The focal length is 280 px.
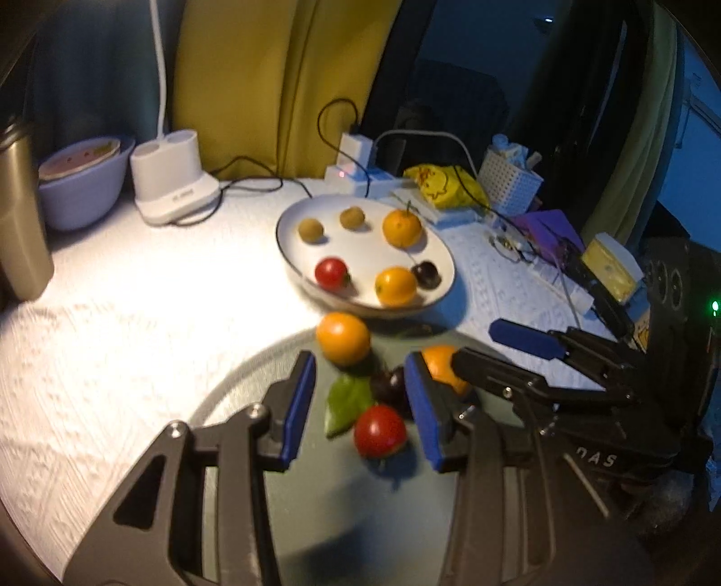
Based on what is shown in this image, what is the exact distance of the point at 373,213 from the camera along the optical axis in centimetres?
32.0

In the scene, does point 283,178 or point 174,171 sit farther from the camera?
point 283,178

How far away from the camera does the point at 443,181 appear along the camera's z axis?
1.201ft

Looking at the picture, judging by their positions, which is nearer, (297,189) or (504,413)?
(504,413)

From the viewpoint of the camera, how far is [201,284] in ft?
0.667

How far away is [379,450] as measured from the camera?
0.129m

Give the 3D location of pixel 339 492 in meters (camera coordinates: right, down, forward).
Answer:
(-0.010, 0.112, 0.124)

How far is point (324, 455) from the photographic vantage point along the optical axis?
138mm

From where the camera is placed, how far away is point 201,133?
10.65 inches

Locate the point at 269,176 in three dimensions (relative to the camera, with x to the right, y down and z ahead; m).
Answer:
(-0.134, -0.172, 0.372)

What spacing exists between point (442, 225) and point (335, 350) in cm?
28.1

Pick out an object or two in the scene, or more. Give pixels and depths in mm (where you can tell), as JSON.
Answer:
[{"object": "dark round tray", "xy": [325, 496], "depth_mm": 121}, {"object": "red tomato", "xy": [331, 273], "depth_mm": 217}, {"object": "green leaf", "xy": [347, 401], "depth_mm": 165}, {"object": "white plate", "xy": [289, 253]}, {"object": "power strip", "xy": [356, 174], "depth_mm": 374}, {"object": "dark cherry", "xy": [390, 384], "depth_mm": 159}]

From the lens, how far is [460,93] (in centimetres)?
48.2

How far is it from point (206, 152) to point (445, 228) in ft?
1.165

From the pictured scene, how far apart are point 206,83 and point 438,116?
0.481 metres

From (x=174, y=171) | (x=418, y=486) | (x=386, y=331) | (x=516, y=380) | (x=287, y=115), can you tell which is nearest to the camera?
(x=516, y=380)

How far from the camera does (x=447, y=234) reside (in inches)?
14.70

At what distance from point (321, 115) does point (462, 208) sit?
0.254 metres
